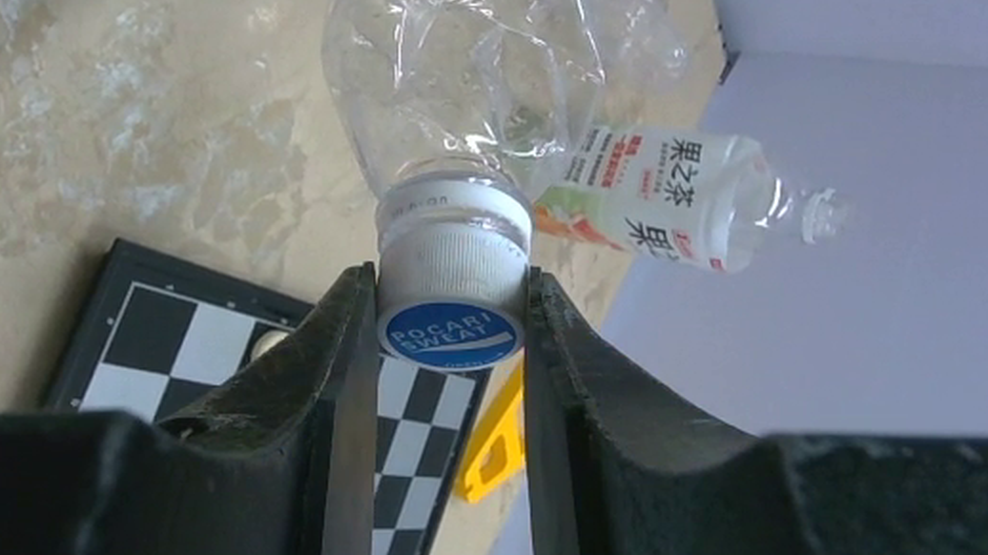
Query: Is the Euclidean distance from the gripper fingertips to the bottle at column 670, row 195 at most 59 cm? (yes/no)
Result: yes
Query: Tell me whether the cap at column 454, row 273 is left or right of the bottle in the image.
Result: left
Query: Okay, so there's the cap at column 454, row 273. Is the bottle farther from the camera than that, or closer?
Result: farther
